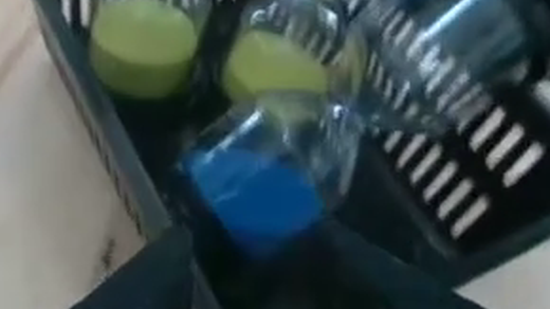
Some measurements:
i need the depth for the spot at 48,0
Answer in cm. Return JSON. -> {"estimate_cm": 15.5}
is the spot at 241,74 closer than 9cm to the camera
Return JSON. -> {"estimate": false}
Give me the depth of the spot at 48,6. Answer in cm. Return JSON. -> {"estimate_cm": 15.4}
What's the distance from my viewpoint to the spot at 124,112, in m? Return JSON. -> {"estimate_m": 0.188}
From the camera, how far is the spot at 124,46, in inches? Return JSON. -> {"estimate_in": 6.9}
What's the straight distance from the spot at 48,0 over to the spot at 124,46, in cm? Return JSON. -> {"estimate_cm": 2.7}
